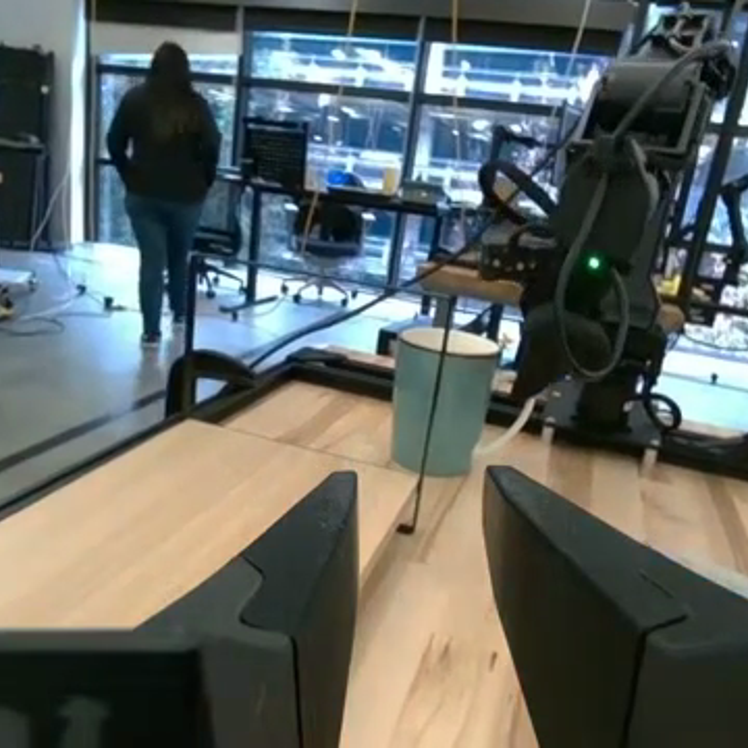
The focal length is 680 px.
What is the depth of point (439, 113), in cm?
431.3
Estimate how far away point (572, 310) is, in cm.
51.2
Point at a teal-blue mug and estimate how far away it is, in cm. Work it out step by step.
Location: (470, 352)
Opposite edges: (393, 393), (485, 411)
Span in pixels = √((485 - 393)² + (411 - 393)²) = 94 px
True span ≈ 8.2 cm
Distance = focal length × true span / span in pixels = 680 × 8.2 / 94 = 59.3 cm
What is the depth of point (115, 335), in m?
3.688
